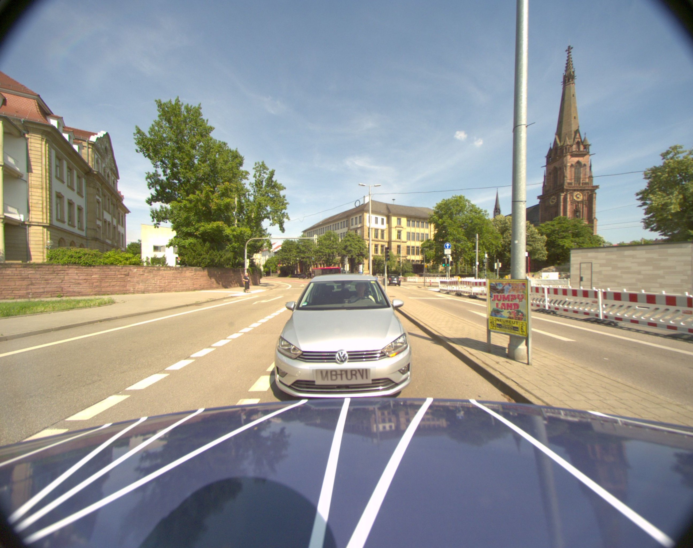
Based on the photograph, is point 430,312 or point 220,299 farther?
point 220,299

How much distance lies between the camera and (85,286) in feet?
55.1

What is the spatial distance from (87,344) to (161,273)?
1703 cm

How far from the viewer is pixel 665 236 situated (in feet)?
121

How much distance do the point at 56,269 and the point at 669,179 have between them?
227 ft

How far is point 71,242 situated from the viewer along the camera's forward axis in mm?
27715

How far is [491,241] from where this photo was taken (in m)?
54.4

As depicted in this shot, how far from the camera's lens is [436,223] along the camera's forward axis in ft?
207

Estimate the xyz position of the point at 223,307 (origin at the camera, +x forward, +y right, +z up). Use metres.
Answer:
(13.48, -6.91, -1.71)

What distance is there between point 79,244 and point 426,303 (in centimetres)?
4083

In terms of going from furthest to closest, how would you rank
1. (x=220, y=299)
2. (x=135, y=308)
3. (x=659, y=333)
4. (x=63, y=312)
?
(x=220, y=299), (x=135, y=308), (x=63, y=312), (x=659, y=333)

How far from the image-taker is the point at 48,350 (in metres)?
5.94

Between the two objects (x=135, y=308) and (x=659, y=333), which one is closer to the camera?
(x=659, y=333)

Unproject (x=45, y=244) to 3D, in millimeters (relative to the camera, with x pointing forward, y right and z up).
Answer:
(23052, -28666, 3024)

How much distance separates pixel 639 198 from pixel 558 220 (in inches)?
1513

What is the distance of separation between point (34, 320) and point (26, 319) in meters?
0.30

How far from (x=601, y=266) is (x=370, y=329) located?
15024mm

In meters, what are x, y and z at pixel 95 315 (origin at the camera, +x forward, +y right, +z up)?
(10.19, -10.56, -1.62)

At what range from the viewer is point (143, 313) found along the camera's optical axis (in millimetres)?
11012

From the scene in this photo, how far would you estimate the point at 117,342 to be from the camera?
21.4ft

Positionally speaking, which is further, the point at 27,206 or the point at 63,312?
the point at 27,206

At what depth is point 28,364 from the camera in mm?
5031

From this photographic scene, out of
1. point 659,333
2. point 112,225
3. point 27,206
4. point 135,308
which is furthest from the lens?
point 112,225
